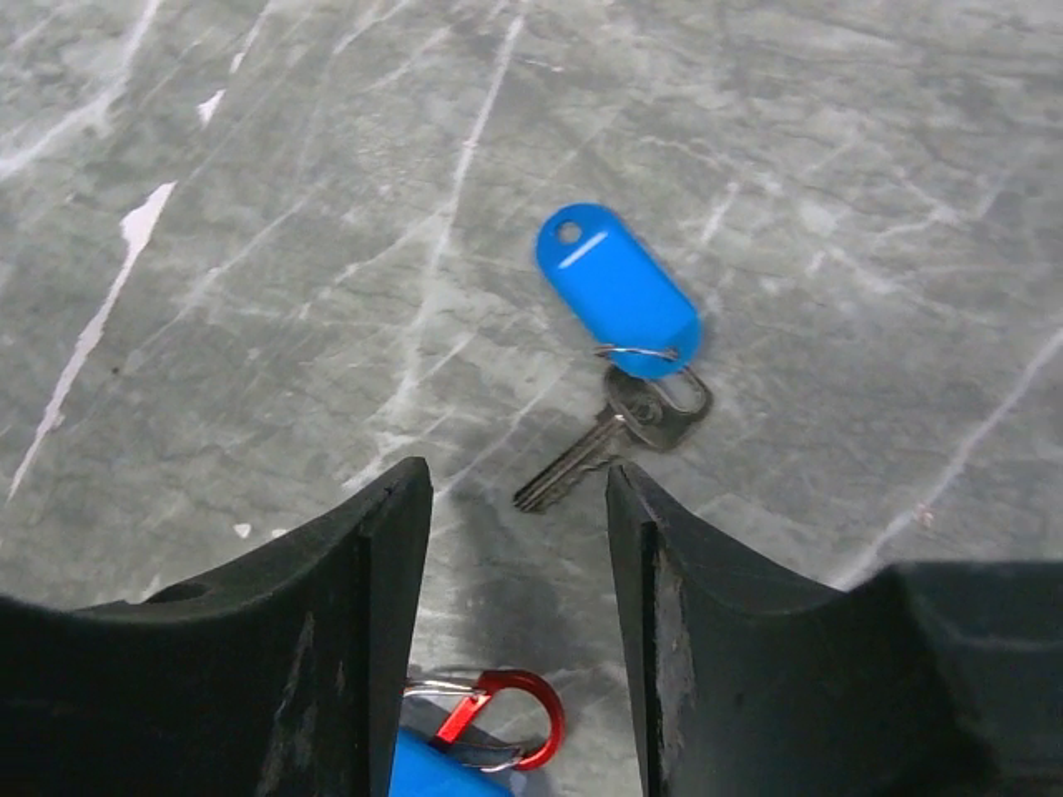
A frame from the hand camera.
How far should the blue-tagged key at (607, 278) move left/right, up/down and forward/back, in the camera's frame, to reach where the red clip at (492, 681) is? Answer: Left by 0.027 m, then down by 0.094 m, then forward by 0.001 m
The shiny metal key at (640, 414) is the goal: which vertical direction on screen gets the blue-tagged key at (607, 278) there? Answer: Down
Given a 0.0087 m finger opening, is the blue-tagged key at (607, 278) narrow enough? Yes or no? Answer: No
